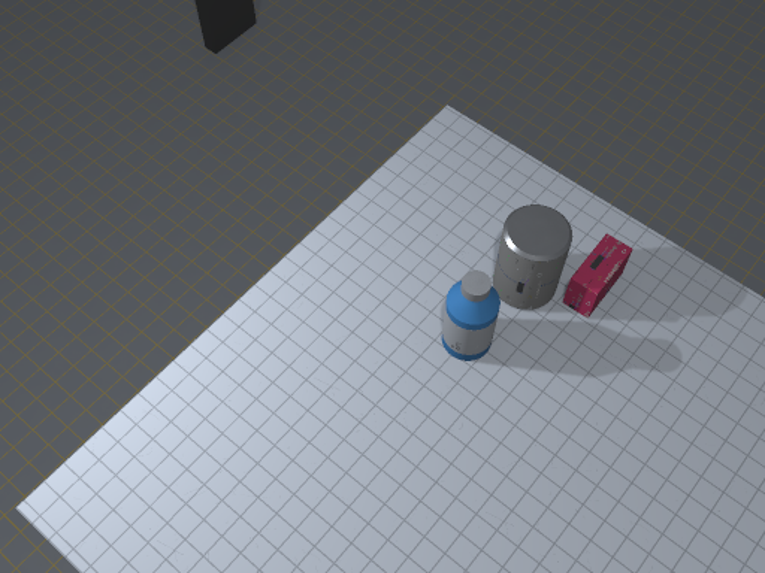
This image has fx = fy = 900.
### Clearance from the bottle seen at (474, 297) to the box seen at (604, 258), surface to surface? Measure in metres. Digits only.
0.093

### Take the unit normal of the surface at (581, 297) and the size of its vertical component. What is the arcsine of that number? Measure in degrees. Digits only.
0

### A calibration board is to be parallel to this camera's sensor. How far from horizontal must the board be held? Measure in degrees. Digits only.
31

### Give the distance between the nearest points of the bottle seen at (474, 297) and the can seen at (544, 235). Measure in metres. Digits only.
0.036

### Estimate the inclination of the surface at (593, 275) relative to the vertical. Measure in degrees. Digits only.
90

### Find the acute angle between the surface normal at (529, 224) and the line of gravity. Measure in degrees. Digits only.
0

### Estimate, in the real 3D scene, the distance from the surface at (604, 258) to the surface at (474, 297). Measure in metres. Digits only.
0.188

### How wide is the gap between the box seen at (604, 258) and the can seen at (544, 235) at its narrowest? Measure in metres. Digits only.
0.012

